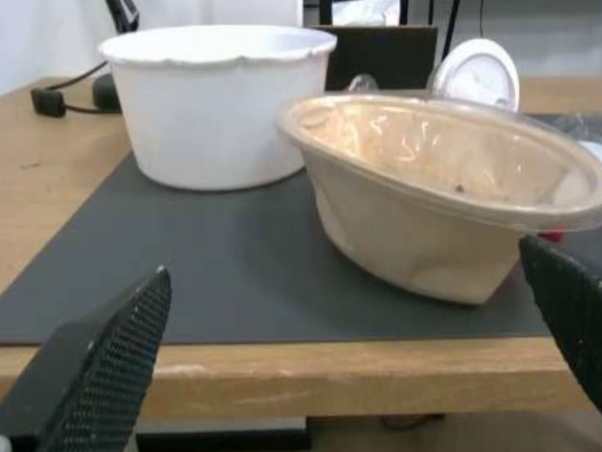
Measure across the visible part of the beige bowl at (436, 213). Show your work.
Actual size ≈ 13.4 cm
Opposite edges: (421, 292), (459, 102)
Size in the image = √((459 − 421)² + (292 − 102)²) = 194 px
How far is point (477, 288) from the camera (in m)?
0.24
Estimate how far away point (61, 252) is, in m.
0.31
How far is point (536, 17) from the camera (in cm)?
254.2
